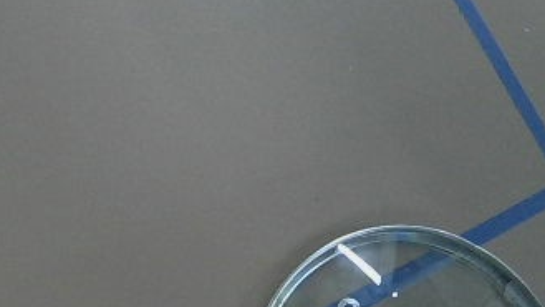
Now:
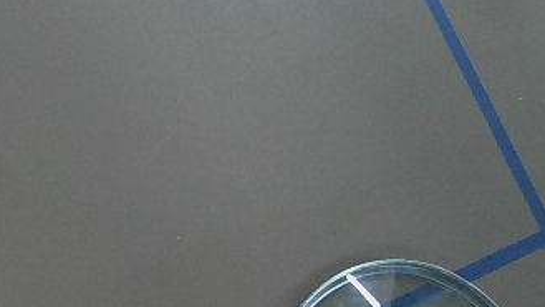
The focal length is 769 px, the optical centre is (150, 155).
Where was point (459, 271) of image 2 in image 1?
[466, 234]
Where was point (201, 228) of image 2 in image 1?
[159, 203]
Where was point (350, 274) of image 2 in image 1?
[341, 245]
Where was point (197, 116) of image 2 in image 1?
[149, 75]
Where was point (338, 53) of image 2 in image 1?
out of view
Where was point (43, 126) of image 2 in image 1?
out of view
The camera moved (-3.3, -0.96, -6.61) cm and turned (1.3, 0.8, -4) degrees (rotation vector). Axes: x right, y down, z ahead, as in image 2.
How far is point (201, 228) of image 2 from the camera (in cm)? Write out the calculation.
Match in image 1: (159, 203)
Lens distortion: small
Without the rotation = (159, 203) rotated by (-1.3, -0.8, 4) degrees = (144, 221)
Disparity in x = 144 - 201 = -57 px
Pixels from centre = 144 - 150 = -6 px
Depth = (focal length * move right - pixels from centre * move ahead) / disparity = (769 * (-3.3) - (-6) * (-6.61)) / (-57) = (-2537.7 - 39.66) / (-57) = -2577.36 / (-57) = 45.2 cm
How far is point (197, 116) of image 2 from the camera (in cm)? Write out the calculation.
Match in image 1: (149, 75)
Lens distortion: small
Without the rotation = (149, 75) rotated by (-1.3, -0.8, 4) degrees = (143, 92)
Disparity in x = 143 - 197 = -54 px
Pixels from centre = 143 - 150 = -7 px
Depth = (focal length * move right - pixels from centre * move ahead) / disparity = (769 * (-3.3) - (-7) * (-6.61)) / (-54) = (-2537.7 - 46.27) / (-54) = -2583.97 / (-54) = 47.9 cm
